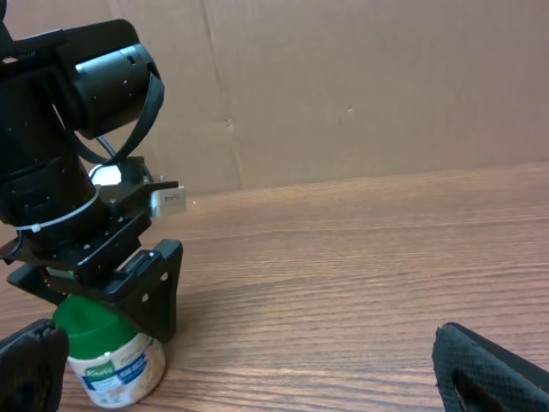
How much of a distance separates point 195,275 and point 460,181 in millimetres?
406

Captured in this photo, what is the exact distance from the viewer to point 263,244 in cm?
48.8

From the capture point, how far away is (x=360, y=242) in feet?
1.50

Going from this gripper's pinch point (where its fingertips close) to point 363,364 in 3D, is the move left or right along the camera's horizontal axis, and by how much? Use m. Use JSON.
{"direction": "right", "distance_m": 0.075}

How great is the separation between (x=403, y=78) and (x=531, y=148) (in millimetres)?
224

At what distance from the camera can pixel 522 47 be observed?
0.51m

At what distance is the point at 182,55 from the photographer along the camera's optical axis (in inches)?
22.47

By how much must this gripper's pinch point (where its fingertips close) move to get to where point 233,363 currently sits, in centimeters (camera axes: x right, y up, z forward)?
(-3.1, -10.2, 22.6)

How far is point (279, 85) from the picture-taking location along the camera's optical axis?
57.5cm

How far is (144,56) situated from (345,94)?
0.38m

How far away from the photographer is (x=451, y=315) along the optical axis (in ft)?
1.09

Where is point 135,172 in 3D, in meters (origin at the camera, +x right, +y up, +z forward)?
(-0.121, 0.029, 0.316)

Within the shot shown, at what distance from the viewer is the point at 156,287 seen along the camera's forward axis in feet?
0.88

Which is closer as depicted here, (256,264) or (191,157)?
(256,264)

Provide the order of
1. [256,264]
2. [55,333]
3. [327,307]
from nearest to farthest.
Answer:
[55,333], [327,307], [256,264]

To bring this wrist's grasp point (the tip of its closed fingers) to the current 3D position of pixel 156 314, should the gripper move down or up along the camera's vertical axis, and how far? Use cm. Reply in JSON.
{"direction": "down", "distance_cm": 4.6}

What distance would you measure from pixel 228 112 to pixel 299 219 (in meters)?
0.22

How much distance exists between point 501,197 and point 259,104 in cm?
36.9

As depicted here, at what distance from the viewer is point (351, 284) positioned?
0.39 metres

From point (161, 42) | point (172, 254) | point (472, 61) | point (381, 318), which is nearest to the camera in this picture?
point (172, 254)

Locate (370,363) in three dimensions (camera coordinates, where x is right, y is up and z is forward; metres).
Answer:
(0.076, -0.126, 0.300)

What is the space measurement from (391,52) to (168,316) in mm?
467

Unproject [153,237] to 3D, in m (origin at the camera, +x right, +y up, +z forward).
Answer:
(-0.183, -0.048, 0.553)

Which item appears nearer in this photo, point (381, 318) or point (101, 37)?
point (101, 37)

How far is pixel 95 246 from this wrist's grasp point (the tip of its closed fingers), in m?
0.18

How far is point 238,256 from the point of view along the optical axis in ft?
1.54
